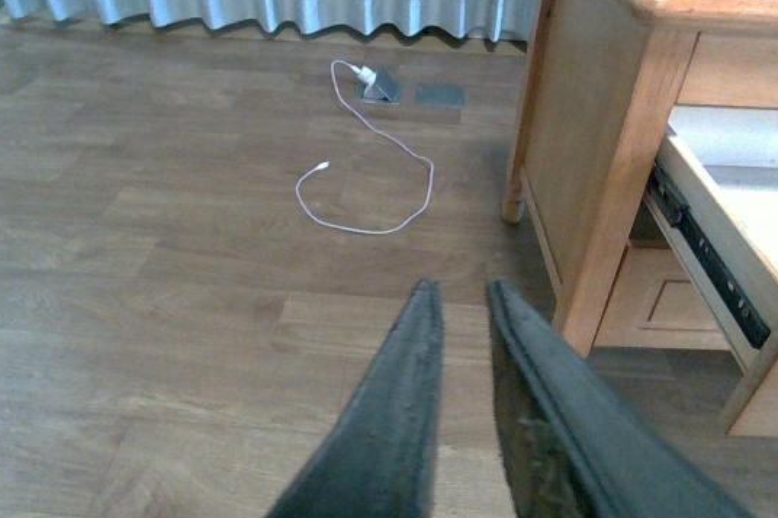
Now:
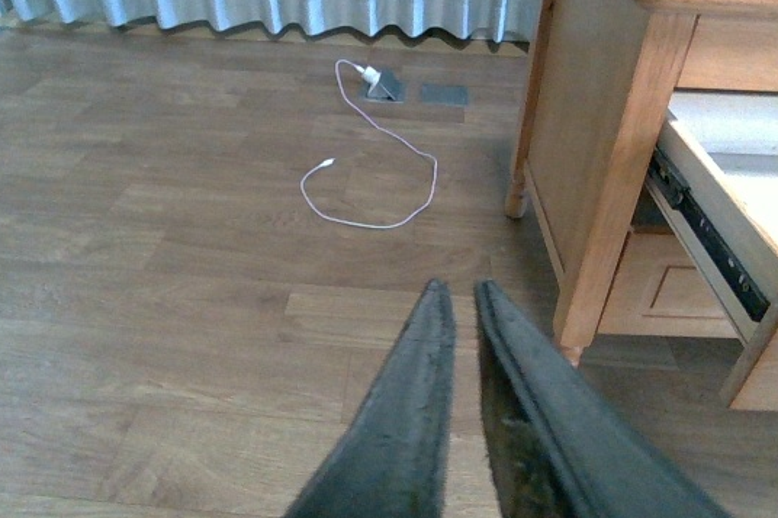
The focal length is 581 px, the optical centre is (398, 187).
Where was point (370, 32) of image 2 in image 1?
[366, 31]
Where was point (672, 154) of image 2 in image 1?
[672, 171]
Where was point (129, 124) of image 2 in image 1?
[123, 125]
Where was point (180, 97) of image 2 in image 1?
[174, 98]
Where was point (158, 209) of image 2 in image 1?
[152, 214]
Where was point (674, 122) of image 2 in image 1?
[673, 138]
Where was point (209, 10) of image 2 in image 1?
[203, 9]
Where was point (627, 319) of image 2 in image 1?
[625, 332]
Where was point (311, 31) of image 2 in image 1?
[306, 29]
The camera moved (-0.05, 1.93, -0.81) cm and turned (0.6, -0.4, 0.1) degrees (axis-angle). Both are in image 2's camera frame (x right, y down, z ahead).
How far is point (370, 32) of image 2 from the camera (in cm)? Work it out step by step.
In image 1: (366, 31)
Lens distortion: small
Without the rotation = (366, 31) rotated by (-0.6, 0.4, -0.1) degrees = (370, 38)
Shift in y = 38 − 32 = 6 px, too small to triangulate
Estimated depth ≈ 184.4 cm
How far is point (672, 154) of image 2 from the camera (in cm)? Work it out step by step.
In image 1: (672, 171)
Lens distortion: small
Without the rotation = (672, 171) rotated by (-0.6, 0.4, -0.1) degrees = (677, 177)
Shift in y = 177 − 154 = 23 px
Pixels from centre = 177 − 187 = -10 px
Depth = (focal length × move down − pixels from centre × move ahead) / shift = (581 × 1.93 − (-10) × (-0.81)) / 23 = (1121.33 − 8.1) / 23 = 1113.23 / 23 = 48.4 cm
